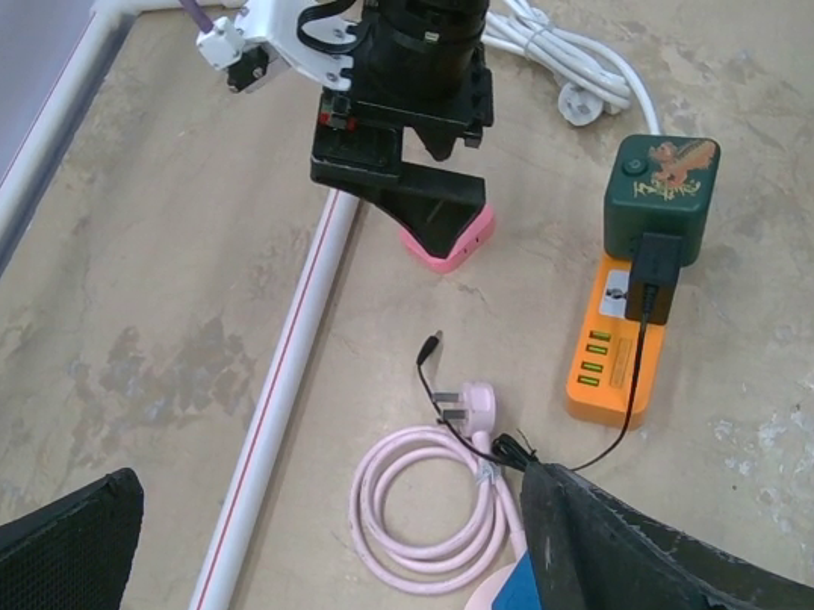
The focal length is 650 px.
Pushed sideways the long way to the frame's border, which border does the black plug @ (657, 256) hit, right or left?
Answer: left
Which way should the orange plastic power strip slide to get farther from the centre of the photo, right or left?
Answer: right
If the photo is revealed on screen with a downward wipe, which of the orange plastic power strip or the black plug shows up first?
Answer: the black plug
